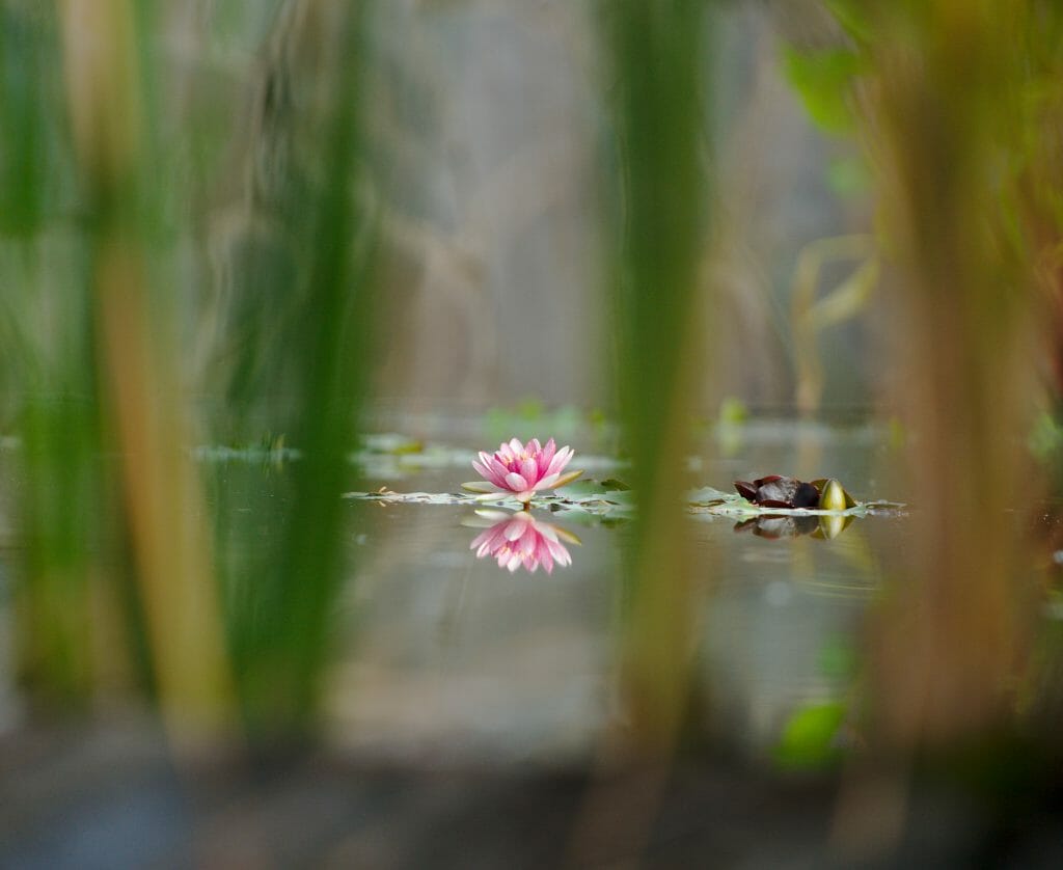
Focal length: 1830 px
| true length of the pink water lily flower located at (524,468) | 0.4 ft |
